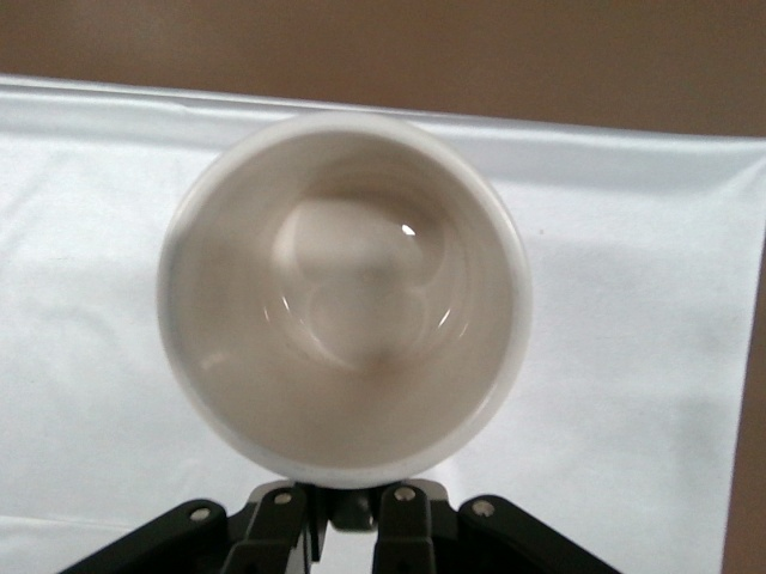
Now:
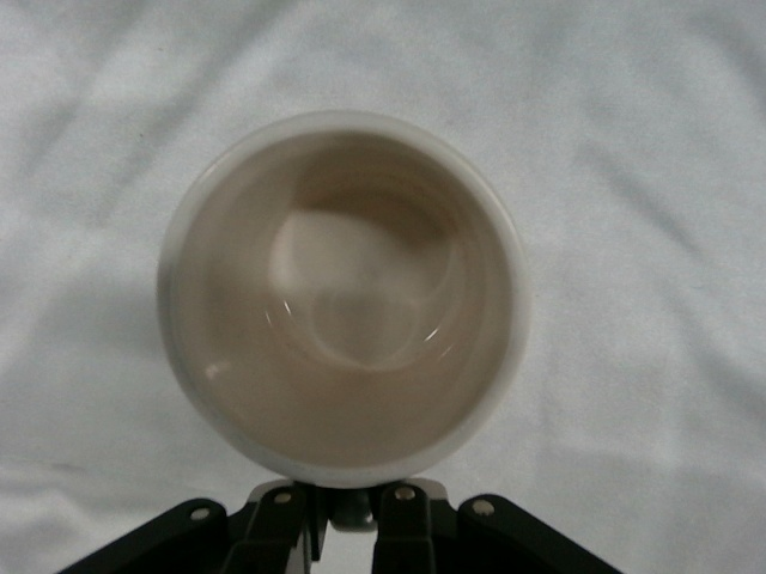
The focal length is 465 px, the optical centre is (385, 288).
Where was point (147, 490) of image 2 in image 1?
out of view
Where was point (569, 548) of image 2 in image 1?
on the gripper
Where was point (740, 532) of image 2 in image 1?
hidden
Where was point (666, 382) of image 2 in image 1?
hidden
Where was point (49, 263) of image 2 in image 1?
out of view
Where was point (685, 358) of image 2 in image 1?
hidden
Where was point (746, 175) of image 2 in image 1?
hidden
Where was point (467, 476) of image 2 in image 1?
[147, 495]
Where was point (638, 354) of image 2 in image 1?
hidden
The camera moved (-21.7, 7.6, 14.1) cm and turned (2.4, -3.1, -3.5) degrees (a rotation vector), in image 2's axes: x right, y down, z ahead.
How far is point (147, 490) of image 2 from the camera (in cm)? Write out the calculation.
Match in image 1: out of view, so can't triangulate
Estimated depth ≈ 24.5 cm
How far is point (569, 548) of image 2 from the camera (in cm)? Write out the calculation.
Match in image 1: it moves with the camera, so can't triangulate
Estimated depth ≈ 9.5 cm
